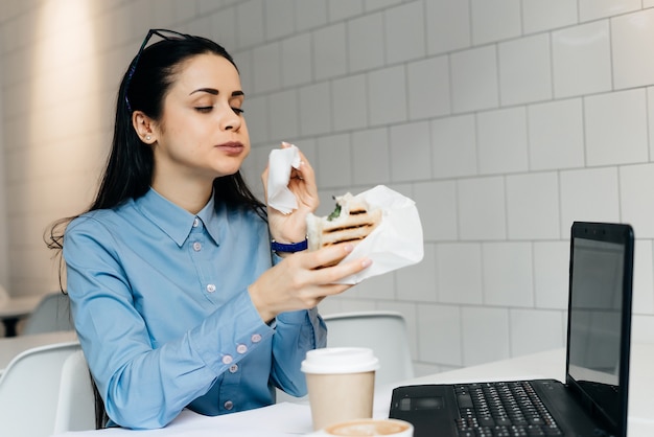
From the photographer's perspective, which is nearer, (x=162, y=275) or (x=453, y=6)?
(x=162, y=275)

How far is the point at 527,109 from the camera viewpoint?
212 centimetres

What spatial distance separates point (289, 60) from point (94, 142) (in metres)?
1.46

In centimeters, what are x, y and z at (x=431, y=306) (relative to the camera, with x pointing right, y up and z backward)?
(29, -24, -241)

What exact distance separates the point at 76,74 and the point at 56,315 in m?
1.68

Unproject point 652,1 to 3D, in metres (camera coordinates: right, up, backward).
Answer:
(0.69, 0.46, -1.84)

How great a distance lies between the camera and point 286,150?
4.36ft

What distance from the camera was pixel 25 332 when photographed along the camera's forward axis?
299cm

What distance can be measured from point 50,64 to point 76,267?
3221mm

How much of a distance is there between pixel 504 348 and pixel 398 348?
13.9 inches

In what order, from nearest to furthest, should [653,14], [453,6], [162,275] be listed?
[162,275] → [653,14] → [453,6]

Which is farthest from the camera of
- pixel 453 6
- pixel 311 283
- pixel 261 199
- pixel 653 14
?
pixel 261 199

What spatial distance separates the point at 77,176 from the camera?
4117 millimetres

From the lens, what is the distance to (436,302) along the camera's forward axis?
240 cm

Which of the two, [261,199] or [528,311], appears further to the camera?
[261,199]

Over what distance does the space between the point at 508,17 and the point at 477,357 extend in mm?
874

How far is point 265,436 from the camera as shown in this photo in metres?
1.10

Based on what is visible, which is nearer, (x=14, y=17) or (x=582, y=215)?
(x=582, y=215)

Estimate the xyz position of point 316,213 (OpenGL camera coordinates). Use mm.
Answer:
(-35, 15, -2807)

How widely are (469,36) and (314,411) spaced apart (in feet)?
4.83

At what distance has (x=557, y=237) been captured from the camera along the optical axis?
2066 millimetres

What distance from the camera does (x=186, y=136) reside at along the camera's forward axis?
5.10ft

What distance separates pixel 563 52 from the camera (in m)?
2.03
